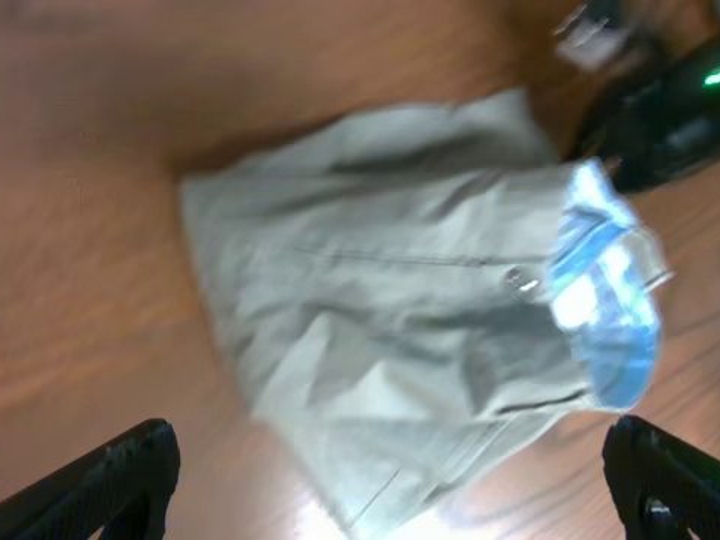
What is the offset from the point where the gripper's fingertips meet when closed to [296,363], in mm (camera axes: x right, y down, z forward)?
(-45, 25, 213)

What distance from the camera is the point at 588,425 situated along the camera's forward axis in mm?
373

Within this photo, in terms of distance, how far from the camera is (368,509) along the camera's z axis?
0.345 metres

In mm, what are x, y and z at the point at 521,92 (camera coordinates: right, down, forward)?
(137, -151, 404)

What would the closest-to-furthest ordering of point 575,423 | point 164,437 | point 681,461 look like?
point 681,461, point 164,437, point 575,423

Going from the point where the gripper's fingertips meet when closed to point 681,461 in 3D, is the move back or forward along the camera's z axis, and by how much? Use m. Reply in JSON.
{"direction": "back", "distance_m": 0.024}

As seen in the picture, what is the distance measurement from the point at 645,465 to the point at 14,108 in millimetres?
422

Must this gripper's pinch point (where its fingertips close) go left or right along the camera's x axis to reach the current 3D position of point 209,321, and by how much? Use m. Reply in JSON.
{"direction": "left", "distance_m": 0.111}

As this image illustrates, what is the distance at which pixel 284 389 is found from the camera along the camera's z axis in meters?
0.310

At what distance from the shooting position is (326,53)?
38.7 centimetres

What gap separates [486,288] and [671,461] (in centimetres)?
21.0

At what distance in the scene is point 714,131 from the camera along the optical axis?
0.246m

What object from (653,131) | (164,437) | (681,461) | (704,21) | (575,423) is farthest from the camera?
(704,21)

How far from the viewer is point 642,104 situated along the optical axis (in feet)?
0.851

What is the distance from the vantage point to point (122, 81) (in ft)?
1.193

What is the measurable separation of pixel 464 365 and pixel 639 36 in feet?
0.803

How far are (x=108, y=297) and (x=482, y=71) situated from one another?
0.336 m

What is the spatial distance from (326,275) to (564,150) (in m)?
0.240

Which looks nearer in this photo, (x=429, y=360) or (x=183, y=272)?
(x=429, y=360)

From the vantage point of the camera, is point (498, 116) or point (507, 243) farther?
point (498, 116)

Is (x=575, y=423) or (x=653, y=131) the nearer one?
(x=653, y=131)

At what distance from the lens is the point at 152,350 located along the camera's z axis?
34.2cm

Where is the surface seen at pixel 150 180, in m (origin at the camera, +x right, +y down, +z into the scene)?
(-0.148, -0.064, 0.357)

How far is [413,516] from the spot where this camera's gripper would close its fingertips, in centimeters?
28.9

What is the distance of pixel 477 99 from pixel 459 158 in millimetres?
55

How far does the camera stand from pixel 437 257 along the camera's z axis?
286 millimetres

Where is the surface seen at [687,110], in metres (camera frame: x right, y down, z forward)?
(0.176, -0.086, 0.248)
